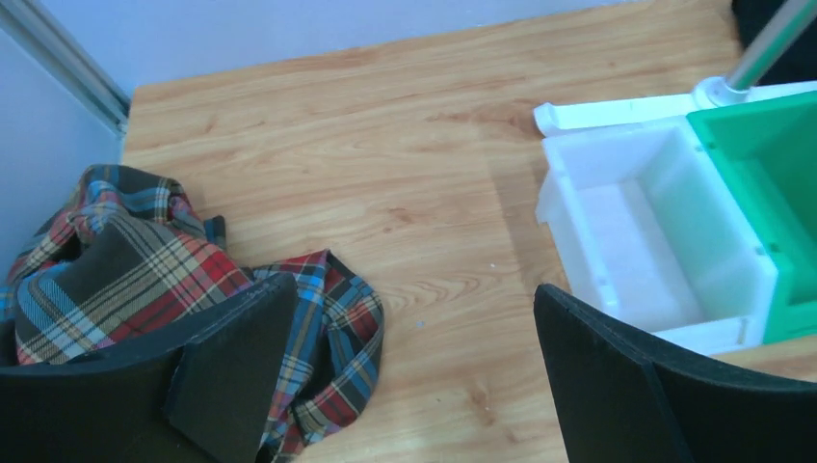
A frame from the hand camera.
After turning this image 90 degrees to the right, is the white bin at (668, 264) in the top or bottom half?
bottom
If this photo were mirrored side-to-side, on which side of centre would the plaid cloth at (123, 265) be: left or right?
right
